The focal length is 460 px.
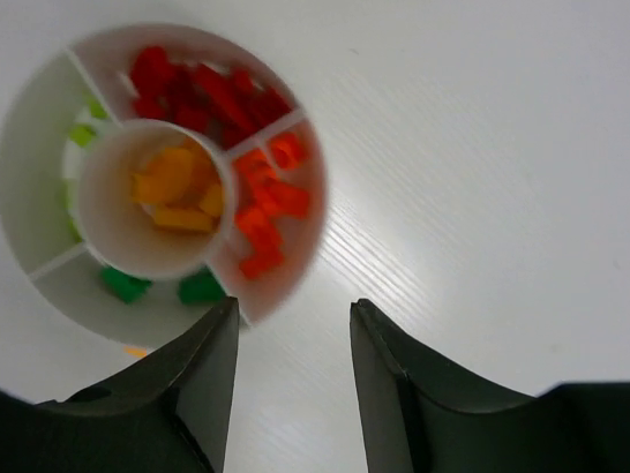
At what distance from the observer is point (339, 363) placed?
12.84 inches

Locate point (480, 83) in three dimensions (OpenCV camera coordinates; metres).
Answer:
(0.109, -0.101, 0.301)

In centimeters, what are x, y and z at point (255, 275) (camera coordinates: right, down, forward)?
(-3.4, 2.2, 25.6)

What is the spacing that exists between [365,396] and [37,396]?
11.19 inches

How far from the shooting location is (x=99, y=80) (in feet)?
0.644

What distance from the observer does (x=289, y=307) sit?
0.314m

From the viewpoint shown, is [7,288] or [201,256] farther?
[7,288]

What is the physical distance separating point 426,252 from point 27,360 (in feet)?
0.927

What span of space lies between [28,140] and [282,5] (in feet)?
0.541

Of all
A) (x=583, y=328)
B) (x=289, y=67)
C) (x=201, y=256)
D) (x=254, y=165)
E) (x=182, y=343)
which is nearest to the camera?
(x=182, y=343)

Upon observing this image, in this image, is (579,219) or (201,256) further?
(579,219)

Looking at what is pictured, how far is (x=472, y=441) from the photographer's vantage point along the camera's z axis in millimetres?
49

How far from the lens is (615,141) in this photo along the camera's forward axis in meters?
0.320

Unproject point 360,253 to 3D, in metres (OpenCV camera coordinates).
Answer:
(0.031, 0.011, 0.313)

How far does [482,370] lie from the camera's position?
34.1 centimetres

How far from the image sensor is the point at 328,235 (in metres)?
0.307

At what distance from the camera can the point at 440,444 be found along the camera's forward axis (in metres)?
0.058

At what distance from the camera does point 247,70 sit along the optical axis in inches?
8.79

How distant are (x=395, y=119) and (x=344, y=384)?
0.622 ft

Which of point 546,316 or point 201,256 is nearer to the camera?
point 201,256

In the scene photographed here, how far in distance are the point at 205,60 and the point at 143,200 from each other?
8.0cm

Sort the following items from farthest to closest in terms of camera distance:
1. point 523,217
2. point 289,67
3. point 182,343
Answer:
point 523,217 > point 289,67 > point 182,343

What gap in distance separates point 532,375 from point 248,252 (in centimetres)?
24.0
